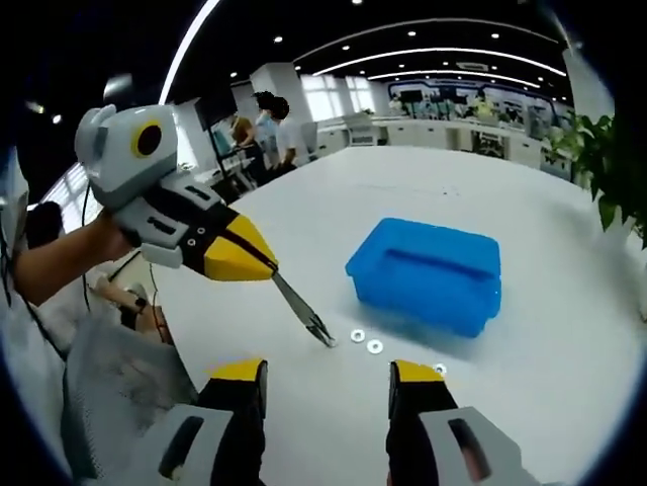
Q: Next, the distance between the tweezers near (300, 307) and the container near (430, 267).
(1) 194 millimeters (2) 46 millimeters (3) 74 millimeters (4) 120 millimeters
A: 1
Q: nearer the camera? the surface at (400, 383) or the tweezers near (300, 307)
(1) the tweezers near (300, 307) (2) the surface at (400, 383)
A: 2
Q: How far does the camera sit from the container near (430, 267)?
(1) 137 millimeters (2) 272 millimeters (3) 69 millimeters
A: 2
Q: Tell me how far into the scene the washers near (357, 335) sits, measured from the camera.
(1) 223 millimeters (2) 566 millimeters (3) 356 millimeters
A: 1
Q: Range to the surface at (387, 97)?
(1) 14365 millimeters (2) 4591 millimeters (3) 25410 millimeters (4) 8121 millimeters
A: 2
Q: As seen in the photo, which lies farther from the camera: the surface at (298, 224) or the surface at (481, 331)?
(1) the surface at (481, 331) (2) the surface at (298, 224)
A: 2
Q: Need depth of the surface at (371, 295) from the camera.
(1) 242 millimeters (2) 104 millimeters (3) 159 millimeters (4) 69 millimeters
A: 1
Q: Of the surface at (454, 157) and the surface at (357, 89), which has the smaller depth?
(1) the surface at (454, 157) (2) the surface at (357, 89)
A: 1
